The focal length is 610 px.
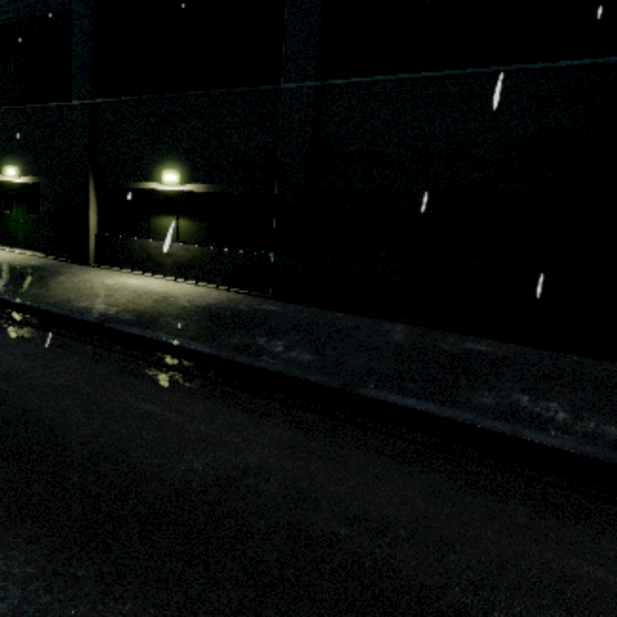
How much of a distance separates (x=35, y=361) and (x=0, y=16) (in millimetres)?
16840

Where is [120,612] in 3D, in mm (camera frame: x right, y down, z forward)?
(-1279, 2029, 4036)

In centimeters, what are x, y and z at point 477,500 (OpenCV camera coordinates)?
(155, 181, 613)

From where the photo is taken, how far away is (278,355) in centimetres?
1100

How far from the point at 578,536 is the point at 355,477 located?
1.96 m

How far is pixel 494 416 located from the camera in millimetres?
8981

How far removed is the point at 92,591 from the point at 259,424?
3.43m

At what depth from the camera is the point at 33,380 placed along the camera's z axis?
8244 mm

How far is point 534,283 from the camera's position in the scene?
1213 centimetres

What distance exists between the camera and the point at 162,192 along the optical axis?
1699 centimetres

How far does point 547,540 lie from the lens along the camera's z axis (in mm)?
5565

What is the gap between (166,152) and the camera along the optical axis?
54.3 ft

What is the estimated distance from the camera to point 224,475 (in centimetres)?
608

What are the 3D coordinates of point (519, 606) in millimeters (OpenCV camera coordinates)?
(1448, 2097, 4638)

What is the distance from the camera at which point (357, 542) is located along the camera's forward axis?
5196mm
